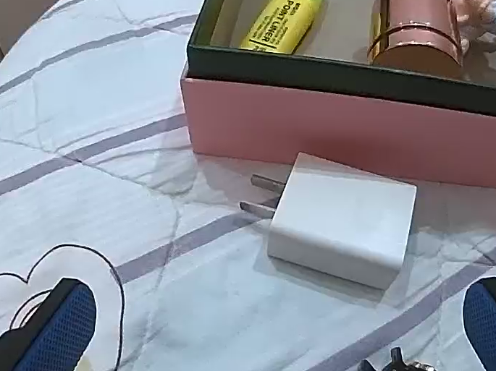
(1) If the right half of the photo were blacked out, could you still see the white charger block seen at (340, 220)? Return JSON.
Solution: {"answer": "no"}
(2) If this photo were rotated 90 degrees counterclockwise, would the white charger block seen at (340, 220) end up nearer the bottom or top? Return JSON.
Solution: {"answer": "top"}
